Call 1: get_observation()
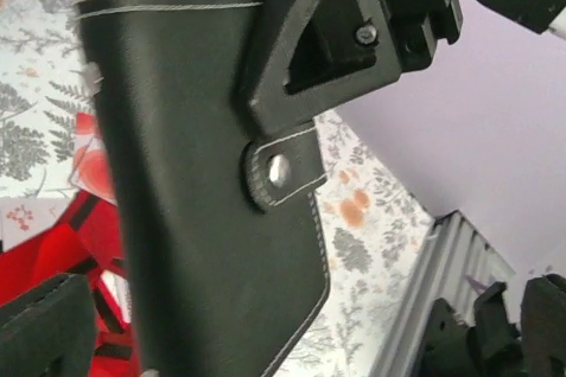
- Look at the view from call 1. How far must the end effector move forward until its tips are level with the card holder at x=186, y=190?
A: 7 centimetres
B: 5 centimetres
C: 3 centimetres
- C
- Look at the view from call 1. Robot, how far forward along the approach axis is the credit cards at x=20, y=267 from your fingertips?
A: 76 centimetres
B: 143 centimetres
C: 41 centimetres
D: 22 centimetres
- D
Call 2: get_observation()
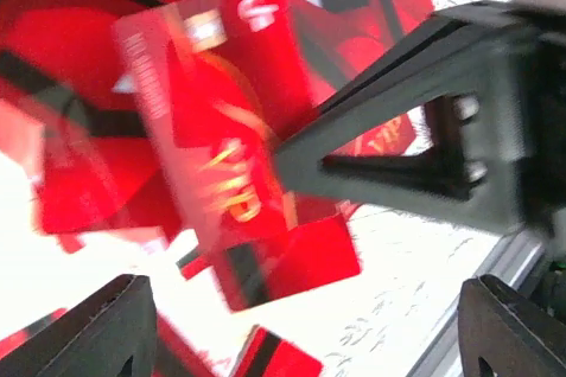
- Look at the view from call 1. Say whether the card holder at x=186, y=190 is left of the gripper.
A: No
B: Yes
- B
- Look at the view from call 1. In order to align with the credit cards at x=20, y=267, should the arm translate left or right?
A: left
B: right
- A
